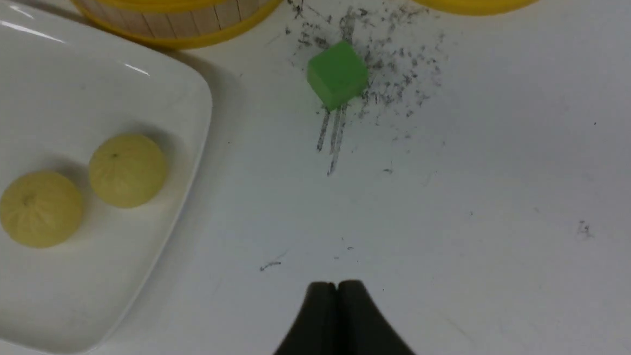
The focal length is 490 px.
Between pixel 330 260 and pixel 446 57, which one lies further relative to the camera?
pixel 446 57

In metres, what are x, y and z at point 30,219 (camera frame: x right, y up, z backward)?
(-0.196, -0.029, -0.339)

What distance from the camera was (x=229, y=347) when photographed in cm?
35.7

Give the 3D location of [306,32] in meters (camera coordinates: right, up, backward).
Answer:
(-0.008, 0.126, -0.430)

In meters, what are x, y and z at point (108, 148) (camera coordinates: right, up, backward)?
(-0.149, 0.021, -0.356)

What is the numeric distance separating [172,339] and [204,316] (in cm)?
2.8

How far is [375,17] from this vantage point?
0.436 meters

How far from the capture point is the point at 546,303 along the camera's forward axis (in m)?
0.375

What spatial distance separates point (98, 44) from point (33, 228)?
159mm

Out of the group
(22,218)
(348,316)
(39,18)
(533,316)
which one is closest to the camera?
(348,316)

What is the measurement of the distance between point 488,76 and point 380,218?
0.159 metres

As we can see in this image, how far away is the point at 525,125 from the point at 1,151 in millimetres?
424

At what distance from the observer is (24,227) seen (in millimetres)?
340

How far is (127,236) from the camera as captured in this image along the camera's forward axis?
1.226ft

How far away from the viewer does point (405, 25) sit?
17.14 inches

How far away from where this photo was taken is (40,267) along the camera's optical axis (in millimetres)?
367

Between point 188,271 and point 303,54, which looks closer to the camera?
point 188,271

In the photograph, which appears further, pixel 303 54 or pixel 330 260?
pixel 303 54

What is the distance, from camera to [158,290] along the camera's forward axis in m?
0.366

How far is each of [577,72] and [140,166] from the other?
14.54 inches

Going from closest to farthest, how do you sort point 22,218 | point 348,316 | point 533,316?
point 348,316 < point 22,218 < point 533,316

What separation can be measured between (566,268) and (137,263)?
33.0 cm

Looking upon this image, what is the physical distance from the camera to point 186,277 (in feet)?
1.213
